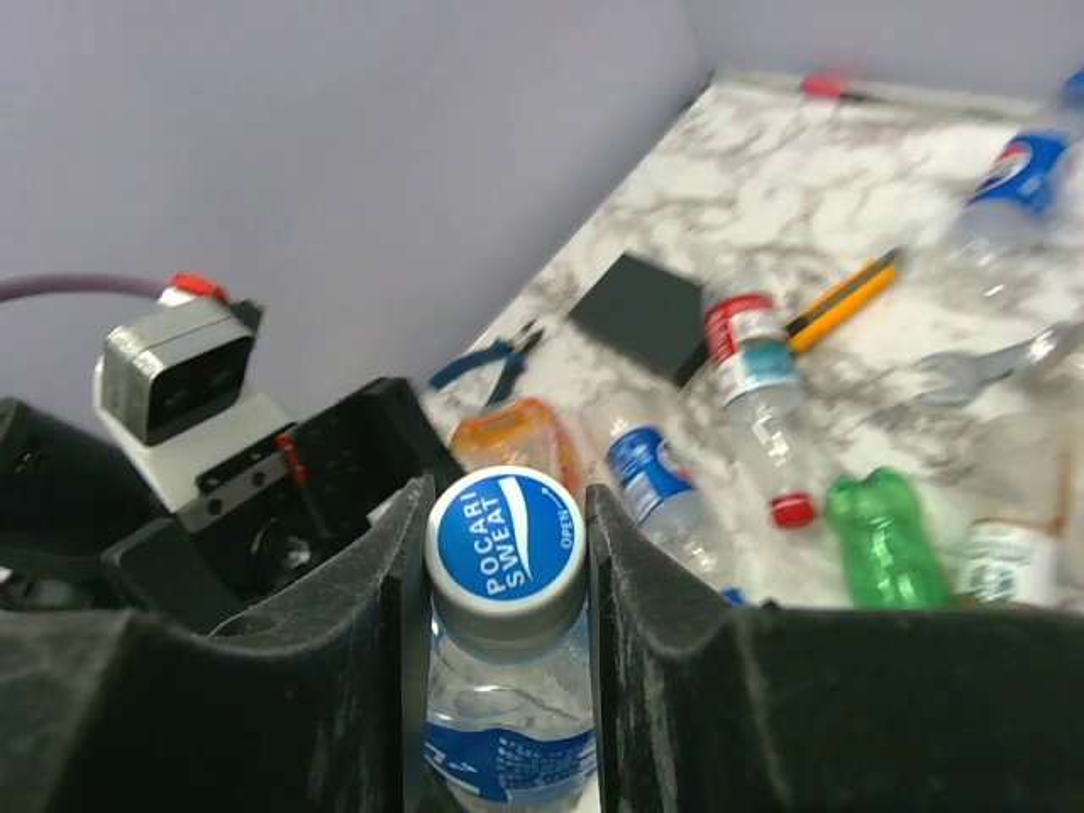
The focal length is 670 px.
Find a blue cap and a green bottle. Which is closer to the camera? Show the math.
Blue cap: pixel (505, 541), depth: about 11.6 cm
Green bottle: pixel (874, 512), depth: about 43.2 cm
Comparison: 11.6 < 43.2
Answer: blue cap
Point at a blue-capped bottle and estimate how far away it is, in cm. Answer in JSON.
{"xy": [510, 732], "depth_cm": 13.6}
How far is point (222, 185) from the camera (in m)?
0.602
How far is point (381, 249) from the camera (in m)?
0.726
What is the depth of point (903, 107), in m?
0.679
